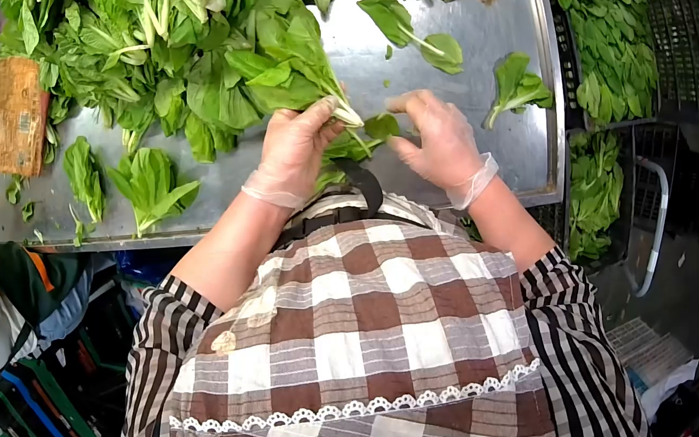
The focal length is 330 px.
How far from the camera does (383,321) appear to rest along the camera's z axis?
209 mm

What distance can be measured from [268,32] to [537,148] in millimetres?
466

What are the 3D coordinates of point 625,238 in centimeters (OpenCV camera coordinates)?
(84.1, 7.8, 73.1)

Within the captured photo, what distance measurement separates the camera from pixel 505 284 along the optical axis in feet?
0.732

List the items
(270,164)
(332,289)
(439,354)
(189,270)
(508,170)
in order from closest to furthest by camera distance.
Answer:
(439,354) → (332,289) → (189,270) → (270,164) → (508,170)

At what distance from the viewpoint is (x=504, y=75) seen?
17.79 inches

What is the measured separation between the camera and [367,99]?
484 mm

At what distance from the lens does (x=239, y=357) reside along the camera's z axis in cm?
19.2

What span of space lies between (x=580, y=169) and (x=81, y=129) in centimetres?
123.7

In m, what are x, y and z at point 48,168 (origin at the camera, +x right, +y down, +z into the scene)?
(-0.672, -0.098, 0.494)

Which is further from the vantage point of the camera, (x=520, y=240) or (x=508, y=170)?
(x=508, y=170)

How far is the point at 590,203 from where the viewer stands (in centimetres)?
77.0

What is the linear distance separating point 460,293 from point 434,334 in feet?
0.112

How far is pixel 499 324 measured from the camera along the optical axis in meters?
0.198

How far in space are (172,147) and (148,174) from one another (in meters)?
0.063

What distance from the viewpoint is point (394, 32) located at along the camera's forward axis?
1.434 ft

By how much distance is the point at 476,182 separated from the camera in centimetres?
34.7

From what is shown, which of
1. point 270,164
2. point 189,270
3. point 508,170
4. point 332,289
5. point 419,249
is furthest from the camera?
point 508,170

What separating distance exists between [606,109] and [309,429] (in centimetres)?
81.2

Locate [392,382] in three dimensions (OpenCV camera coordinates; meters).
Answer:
(0.027, 0.101, 0.183)

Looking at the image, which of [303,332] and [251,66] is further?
[251,66]

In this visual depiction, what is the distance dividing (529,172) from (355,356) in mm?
469
